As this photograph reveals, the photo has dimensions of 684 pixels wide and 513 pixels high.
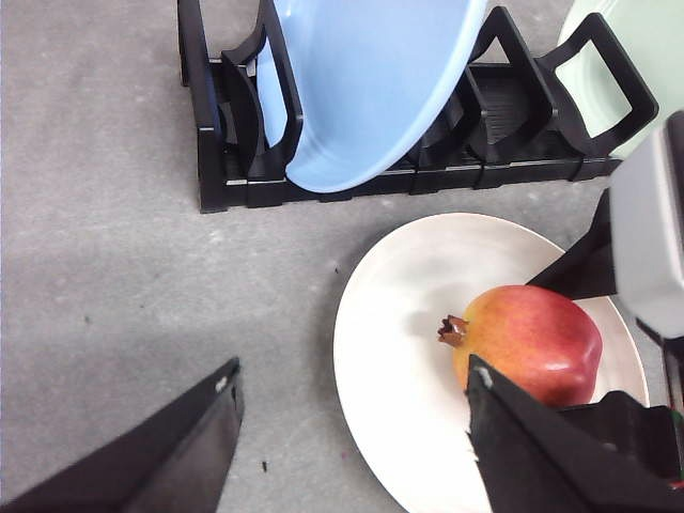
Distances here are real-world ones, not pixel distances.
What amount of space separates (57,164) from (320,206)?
16.6 cm

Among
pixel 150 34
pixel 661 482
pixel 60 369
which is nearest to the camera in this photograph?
pixel 661 482

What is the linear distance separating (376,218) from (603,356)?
180 millimetres

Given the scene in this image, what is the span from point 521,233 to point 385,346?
0.430 ft

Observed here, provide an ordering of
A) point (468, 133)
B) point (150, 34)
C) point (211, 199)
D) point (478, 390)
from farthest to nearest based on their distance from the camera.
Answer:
point (150, 34), point (468, 133), point (211, 199), point (478, 390)

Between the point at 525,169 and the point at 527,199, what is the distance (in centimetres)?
2.5

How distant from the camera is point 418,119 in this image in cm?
23.3

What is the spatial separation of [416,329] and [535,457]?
0.229m

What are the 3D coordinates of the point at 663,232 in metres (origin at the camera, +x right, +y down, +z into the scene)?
(0.095, -0.007, 0.151)

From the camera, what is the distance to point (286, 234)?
324mm

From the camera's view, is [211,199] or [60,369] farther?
[211,199]

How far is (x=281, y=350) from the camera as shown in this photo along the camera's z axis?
0.289m

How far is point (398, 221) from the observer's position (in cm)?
35.3

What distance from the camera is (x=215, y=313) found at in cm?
28.8

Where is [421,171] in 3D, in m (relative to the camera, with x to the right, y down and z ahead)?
(0.047, -0.060, 0.345)

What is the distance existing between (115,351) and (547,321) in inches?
8.95

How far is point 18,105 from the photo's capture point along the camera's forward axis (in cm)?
31.4

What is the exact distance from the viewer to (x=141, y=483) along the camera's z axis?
2.88 inches

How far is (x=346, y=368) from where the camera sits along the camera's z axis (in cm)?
28.1

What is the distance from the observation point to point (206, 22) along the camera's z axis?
0.389m

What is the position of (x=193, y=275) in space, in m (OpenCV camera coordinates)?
(-0.098, 0.012, 0.295)

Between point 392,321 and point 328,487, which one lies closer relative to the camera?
point 328,487

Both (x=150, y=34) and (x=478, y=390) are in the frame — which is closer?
(x=478, y=390)
